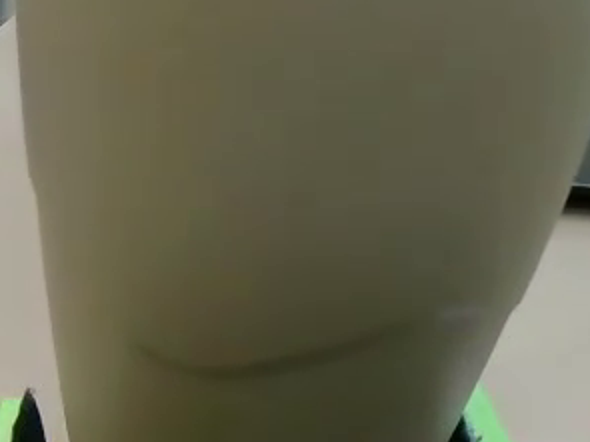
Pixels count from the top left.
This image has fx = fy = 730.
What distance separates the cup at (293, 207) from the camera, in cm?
Its depth is about 7.0 cm.
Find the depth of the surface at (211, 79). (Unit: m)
Maybe 0.064 m.
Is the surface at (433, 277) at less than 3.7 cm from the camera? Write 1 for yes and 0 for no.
0
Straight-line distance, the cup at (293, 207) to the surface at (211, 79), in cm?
I'd say 1.5 cm.
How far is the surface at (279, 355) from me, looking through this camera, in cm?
It's about 8.2 cm away.
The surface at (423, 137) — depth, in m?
The surface at (423, 137) sits about 0.068 m away.
